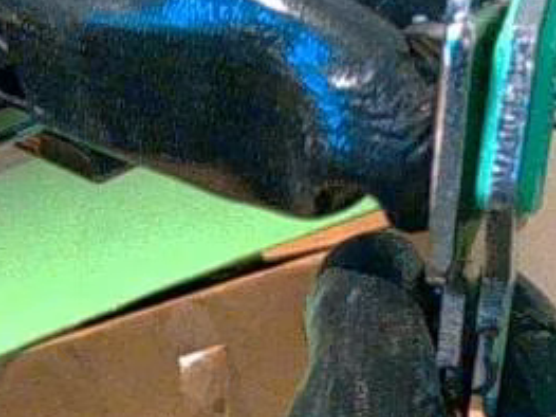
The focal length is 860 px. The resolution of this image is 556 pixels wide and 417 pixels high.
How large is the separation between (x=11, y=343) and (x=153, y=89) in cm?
75.1

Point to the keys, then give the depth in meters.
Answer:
(493, 136), 0.065 meters

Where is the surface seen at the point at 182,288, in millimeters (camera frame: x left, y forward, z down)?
(87, 791, 75)

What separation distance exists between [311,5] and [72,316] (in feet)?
2.464

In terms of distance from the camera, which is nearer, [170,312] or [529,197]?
[529,197]

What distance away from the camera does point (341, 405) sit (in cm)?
6.7

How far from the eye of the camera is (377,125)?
0.071 m

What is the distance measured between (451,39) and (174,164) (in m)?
0.035

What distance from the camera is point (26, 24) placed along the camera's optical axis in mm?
98

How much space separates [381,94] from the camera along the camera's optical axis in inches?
2.80

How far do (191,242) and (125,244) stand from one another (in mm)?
82

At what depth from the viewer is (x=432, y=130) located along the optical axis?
0.070m

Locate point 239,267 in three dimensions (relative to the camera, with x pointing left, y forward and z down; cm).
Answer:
(3.5, 78.7, 5.5)

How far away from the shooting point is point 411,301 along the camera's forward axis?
78mm

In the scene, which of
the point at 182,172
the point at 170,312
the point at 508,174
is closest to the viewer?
the point at 508,174

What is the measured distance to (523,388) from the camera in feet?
0.225

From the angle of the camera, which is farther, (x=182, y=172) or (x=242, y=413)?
(x=242, y=413)

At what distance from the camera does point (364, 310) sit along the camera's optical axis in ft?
0.255
